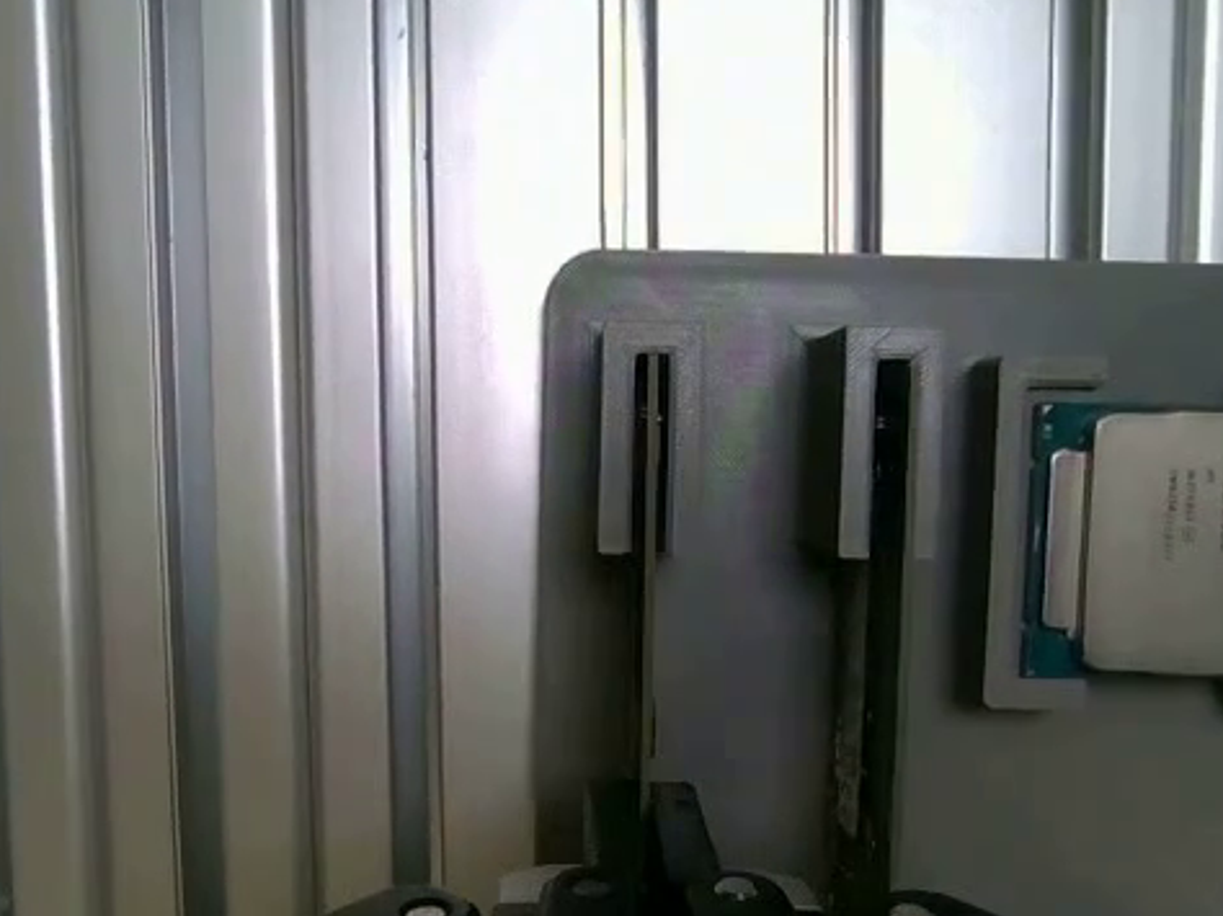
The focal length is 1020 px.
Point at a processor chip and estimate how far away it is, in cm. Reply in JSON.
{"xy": [1188, 530], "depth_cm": 16.1}
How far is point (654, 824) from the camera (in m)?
0.135
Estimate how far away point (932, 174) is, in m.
0.179
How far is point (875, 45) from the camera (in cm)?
17.8
